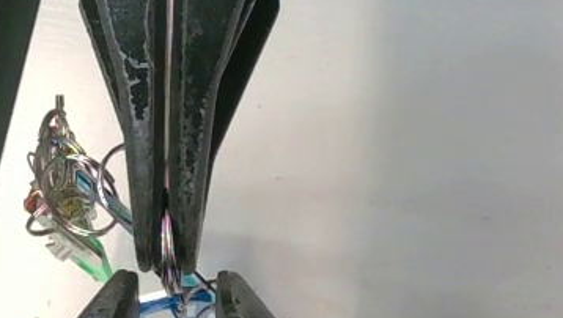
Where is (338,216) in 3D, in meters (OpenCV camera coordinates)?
(0.025, 0.027, 0.318)

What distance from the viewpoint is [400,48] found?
1.147 ft

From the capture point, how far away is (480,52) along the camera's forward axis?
0.351 metres

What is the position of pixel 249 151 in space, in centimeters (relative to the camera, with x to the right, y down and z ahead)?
(-1.6, -0.3, 32.6)

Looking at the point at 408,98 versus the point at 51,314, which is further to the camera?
the point at 408,98

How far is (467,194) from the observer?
32.6 centimetres

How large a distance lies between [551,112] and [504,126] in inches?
0.93

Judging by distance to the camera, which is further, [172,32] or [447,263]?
[447,263]

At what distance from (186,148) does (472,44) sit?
25.1cm

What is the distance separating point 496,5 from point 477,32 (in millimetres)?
18

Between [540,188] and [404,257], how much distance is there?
71 mm

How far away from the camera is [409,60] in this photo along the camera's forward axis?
347 millimetres

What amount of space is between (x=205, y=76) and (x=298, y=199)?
0.194 metres

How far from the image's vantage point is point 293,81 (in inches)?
13.41

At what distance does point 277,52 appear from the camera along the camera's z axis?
345 millimetres

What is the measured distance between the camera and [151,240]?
0.454 feet

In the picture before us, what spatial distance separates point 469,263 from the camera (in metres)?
0.314

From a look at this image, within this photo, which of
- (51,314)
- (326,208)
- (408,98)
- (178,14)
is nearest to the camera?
(178,14)

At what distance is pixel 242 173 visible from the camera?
32.2 cm

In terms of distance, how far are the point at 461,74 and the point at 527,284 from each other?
0.104m

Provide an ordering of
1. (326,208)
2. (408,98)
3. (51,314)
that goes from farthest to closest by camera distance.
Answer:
(408,98), (326,208), (51,314)

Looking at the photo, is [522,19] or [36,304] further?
[522,19]

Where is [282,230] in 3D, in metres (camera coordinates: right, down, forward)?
(-0.001, 0.033, 0.314)
